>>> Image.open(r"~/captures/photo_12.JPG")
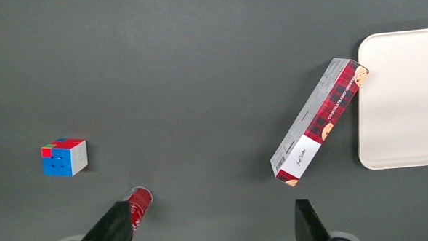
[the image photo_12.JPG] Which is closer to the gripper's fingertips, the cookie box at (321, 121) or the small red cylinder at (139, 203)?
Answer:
cookie box
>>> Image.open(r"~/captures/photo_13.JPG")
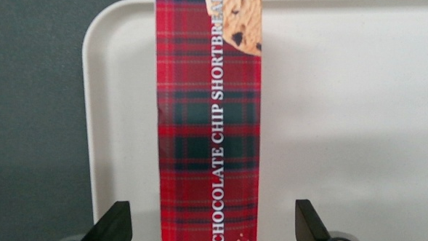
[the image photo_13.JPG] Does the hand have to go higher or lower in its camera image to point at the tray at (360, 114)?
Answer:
up
